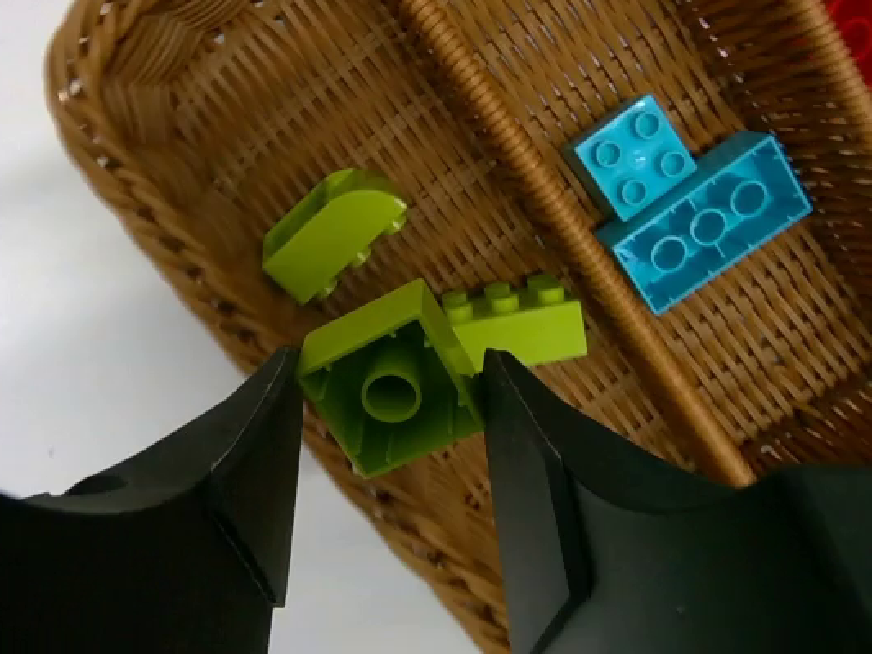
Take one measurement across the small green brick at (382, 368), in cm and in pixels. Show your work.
True span: about 3.6 cm
Edge pixels: (353, 310), (425, 454)
Apparent span = sqrt((425 - 353)^2 + (454 - 310)^2) = 161 px
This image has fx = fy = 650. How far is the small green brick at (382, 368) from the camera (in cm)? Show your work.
Depth = focal length * true span / apparent span = 650 * 3.6 / 161 = 14.5 cm
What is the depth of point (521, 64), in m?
0.231
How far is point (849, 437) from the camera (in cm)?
23.2
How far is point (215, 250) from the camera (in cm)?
19.8
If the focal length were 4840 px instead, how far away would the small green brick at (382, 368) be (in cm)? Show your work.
Depth = focal length * true span / apparent span = 4840 * 3.6 / 161 = 108.2 cm
